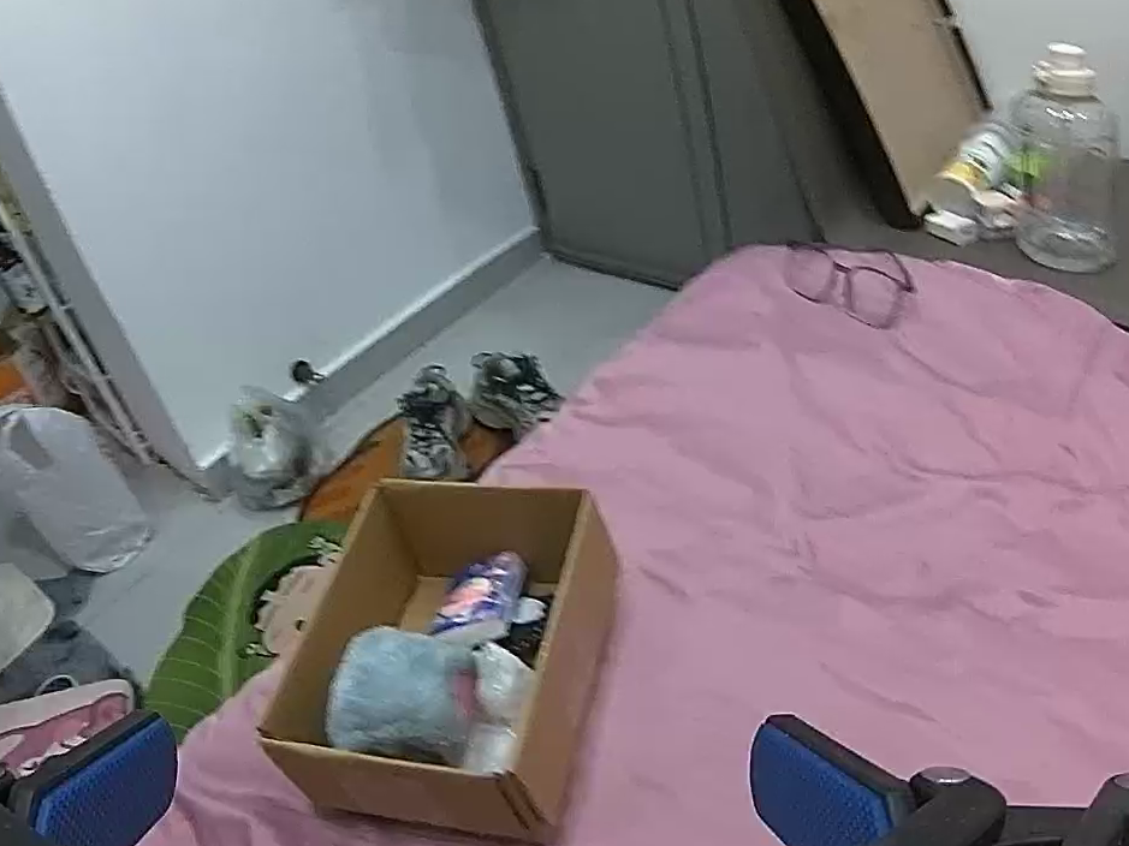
Should I tell someone to clear more table space for the grey-blue fluffy cloth at (404, 689) than for the box at (417, 531)? Answer: no
If someone assumed the box at (417, 531) was exactly as large as the grey-blue fluffy cloth at (404, 689), would they underestimate or overestimate the size of the box at (417, 531)? Answer: underestimate
